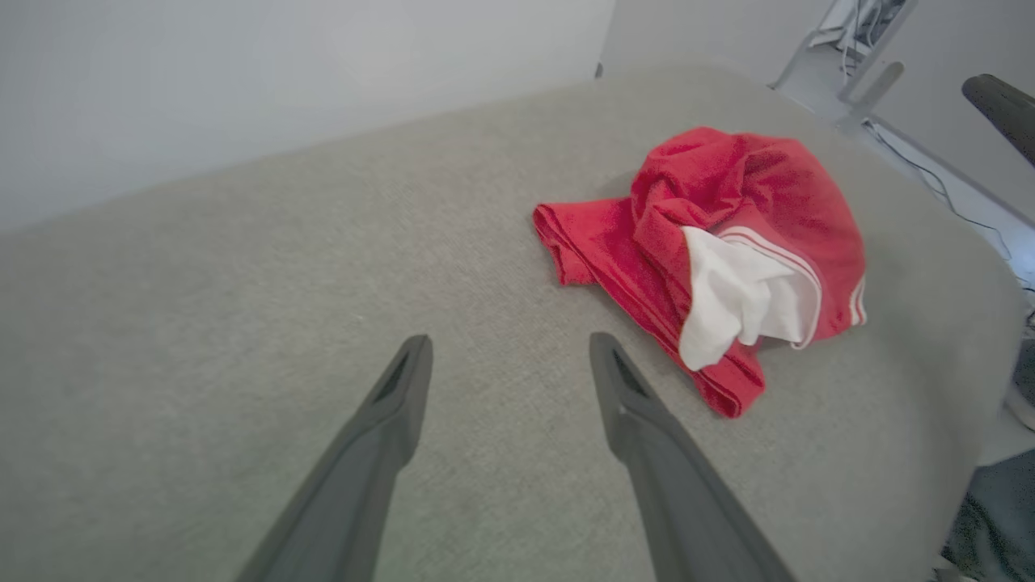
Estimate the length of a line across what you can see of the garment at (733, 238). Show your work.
True size ≈ 15.3 cm
Edge pixels: (631, 315), (825, 171)
Apparent size = √((825 − 631)² + (315 − 171)²) = 242 px
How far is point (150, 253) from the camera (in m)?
0.236
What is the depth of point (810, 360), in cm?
27.7
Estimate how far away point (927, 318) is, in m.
0.336
